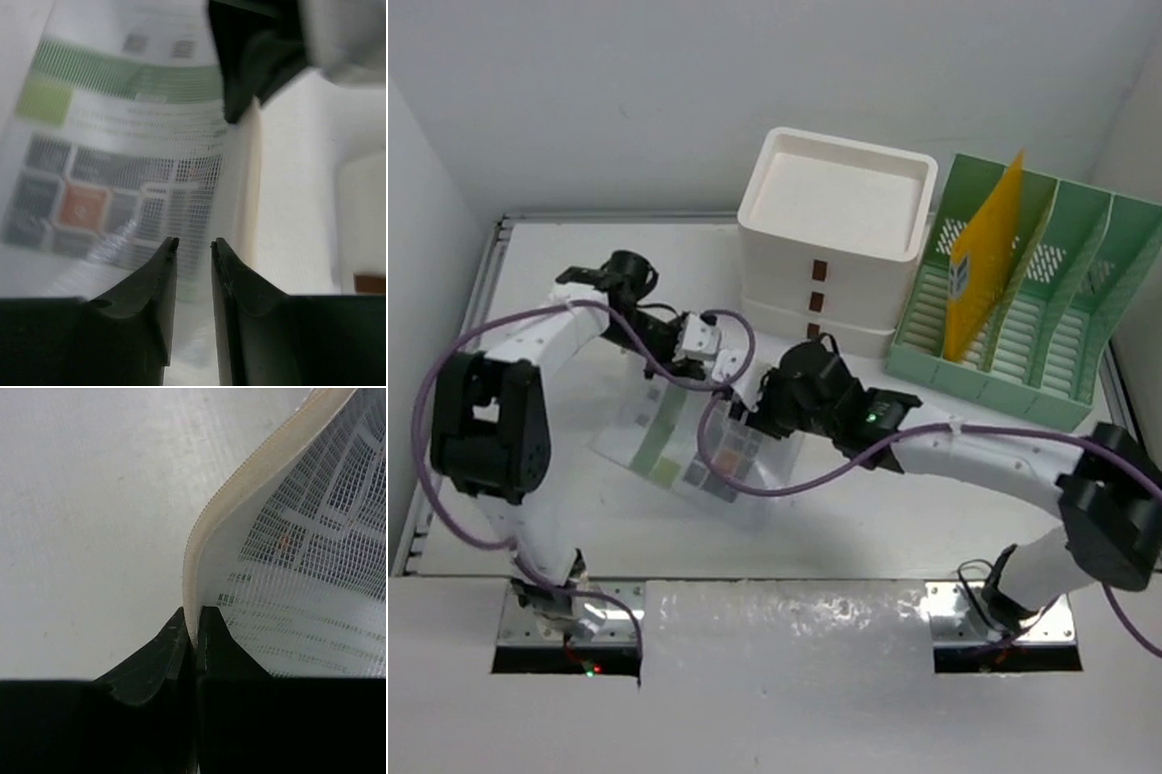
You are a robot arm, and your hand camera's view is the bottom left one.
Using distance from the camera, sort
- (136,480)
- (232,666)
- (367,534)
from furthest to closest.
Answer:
(136,480)
(367,534)
(232,666)

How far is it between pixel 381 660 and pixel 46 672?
7.30 inches

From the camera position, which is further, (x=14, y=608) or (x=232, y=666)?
(x=14, y=608)

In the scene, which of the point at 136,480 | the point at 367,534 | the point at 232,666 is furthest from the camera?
the point at 136,480

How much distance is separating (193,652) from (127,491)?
139 millimetres

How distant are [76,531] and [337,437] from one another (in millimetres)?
148

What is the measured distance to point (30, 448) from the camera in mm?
224

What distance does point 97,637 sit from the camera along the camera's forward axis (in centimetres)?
22.3

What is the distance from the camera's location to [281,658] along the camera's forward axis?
7.94 inches

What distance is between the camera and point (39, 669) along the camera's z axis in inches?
8.99

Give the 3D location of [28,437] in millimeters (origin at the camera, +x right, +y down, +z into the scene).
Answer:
(-94, -82, 224)

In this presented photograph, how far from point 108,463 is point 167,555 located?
0.203 feet

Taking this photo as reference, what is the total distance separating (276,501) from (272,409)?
55 millimetres

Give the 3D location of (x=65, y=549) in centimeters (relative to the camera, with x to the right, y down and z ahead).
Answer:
(-7.2, -1.8, 22.3)

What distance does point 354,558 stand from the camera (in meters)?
0.196

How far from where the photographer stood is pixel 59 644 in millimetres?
226

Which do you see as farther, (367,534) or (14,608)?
(14,608)

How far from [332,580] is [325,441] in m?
0.070

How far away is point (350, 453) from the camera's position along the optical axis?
19.1cm

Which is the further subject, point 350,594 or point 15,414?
point 15,414

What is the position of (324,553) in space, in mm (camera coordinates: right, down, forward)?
(67, -14, 196)

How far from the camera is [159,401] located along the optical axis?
0.213 metres

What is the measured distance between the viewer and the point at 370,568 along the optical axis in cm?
19.6
